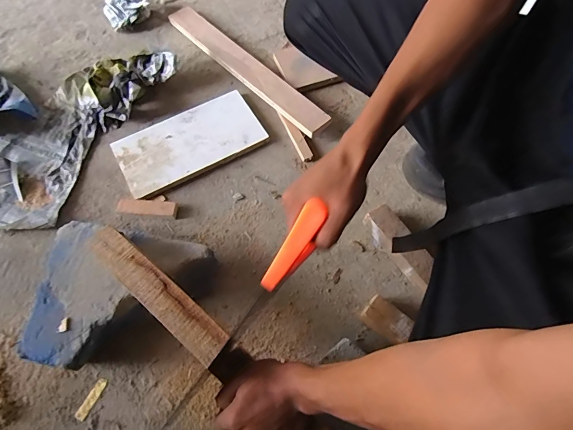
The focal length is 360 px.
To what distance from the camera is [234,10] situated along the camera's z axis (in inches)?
33.83

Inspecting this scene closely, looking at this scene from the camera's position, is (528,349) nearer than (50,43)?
Yes

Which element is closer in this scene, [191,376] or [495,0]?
[495,0]

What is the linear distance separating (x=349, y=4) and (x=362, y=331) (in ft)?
1.609

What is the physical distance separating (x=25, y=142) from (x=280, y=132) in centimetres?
48.8

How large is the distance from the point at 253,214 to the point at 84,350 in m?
0.322

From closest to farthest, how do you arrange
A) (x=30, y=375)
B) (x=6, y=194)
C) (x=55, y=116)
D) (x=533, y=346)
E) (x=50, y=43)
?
(x=533, y=346) < (x=30, y=375) < (x=6, y=194) < (x=55, y=116) < (x=50, y=43)

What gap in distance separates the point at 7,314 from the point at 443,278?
0.646 m

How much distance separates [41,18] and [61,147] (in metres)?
0.368

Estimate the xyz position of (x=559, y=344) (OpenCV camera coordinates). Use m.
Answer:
(0.136, 0.064, 0.172)

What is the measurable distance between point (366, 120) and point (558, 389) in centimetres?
26.1

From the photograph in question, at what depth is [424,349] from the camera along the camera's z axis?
0.259 meters

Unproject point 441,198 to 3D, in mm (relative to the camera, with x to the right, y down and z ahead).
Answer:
(279, -30, 631)

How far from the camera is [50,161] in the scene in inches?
26.87

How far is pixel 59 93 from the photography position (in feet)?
2.384

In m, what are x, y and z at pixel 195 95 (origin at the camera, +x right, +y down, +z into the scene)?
(-0.191, -0.252, 0.760)

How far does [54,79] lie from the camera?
772 millimetres

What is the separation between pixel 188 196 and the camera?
66.6 cm

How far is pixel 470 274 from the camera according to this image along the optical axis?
0.346 m

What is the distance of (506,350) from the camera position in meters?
0.193

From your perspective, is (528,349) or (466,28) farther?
(466,28)

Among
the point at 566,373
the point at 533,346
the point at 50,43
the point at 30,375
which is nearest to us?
the point at 566,373

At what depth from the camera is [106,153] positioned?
27.26 inches
